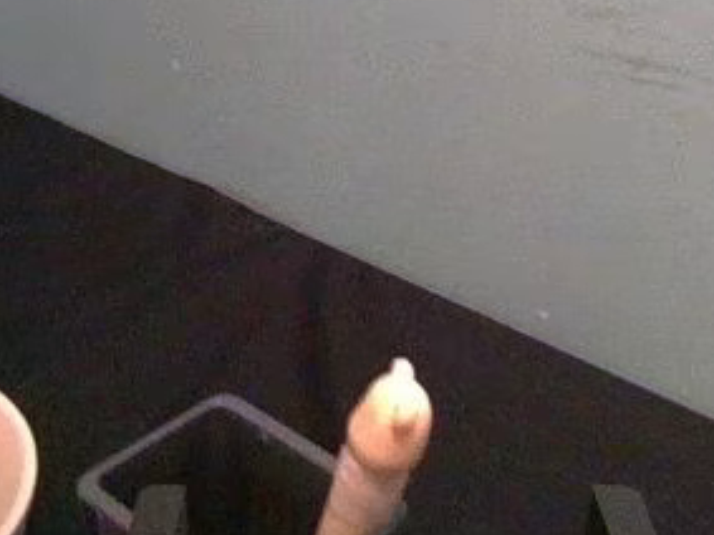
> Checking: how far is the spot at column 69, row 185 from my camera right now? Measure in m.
0.641
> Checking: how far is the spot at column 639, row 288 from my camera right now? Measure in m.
0.495
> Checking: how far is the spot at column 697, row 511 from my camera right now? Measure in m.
0.428
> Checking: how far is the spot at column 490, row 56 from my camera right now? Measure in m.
0.501
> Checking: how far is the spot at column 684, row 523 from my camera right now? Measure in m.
0.420
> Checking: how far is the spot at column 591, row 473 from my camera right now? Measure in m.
0.442
